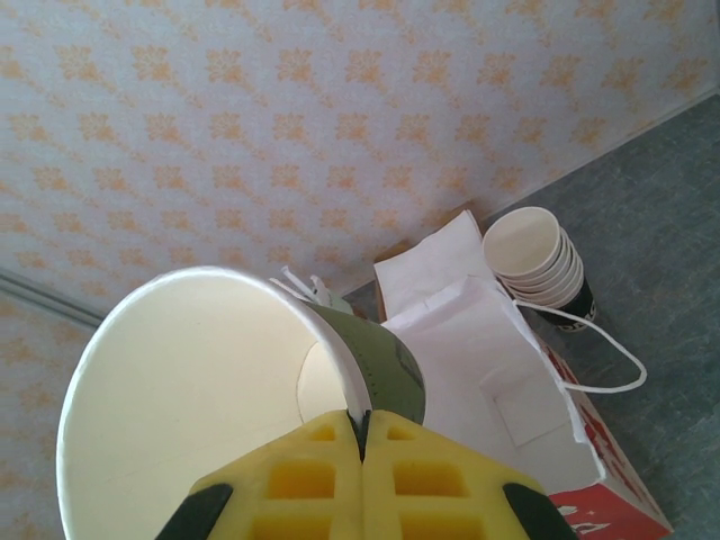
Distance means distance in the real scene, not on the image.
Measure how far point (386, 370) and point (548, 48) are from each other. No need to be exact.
about 628 millimeters

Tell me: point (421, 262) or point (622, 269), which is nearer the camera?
point (622, 269)

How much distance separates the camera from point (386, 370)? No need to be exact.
about 125 millimeters

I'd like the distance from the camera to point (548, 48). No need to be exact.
about 600 millimeters

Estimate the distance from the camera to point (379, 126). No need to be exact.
about 673 millimeters

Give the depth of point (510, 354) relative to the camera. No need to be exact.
about 521 millimeters

